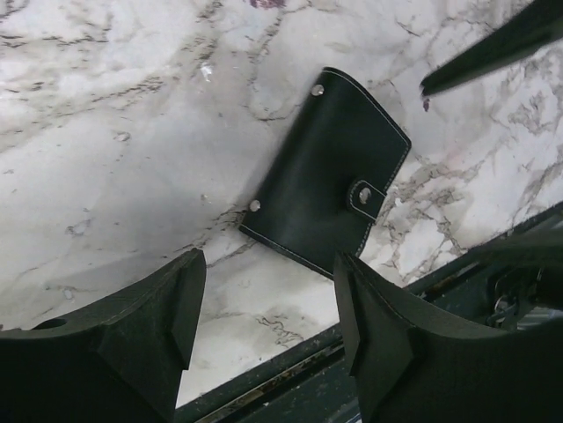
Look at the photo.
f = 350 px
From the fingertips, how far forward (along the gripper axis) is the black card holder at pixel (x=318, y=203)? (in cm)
4.8 centimetres
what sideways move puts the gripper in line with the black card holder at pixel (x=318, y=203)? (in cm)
right 2.6 centimetres
